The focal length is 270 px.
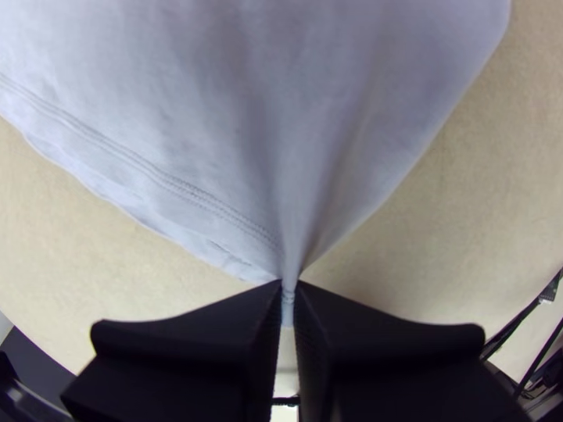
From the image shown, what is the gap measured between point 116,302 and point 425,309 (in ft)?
0.653

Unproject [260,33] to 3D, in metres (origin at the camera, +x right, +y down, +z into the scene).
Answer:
(-0.008, -0.064, 0.083)

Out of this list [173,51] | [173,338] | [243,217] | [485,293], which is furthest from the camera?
[485,293]

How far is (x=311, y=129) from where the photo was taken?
0.327 feet

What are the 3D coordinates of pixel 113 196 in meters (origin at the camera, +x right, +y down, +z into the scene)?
(-0.080, -0.007, 0.111)

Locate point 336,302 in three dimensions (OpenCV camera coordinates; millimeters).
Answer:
(15, 26, 71)

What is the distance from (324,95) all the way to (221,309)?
3.17 inches

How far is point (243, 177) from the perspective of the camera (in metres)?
0.109

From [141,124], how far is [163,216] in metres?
0.043

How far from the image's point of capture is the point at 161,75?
0.090 m

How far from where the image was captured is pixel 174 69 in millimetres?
89

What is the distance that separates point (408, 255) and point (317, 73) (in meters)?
0.097

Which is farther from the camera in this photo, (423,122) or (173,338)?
(423,122)

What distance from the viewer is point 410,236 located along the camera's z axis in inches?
4.75

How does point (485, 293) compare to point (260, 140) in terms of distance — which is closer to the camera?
point (260, 140)

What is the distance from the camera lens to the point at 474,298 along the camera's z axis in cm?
14.2

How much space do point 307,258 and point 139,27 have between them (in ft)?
0.417

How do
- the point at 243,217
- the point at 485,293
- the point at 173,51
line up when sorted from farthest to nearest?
the point at 485,293 > the point at 243,217 > the point at 173,51

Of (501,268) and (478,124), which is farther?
(501,268)

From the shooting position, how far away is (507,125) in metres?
0.093

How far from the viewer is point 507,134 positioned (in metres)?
0.095

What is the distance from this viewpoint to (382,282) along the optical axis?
0.133 metres

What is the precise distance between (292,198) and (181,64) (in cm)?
7.2
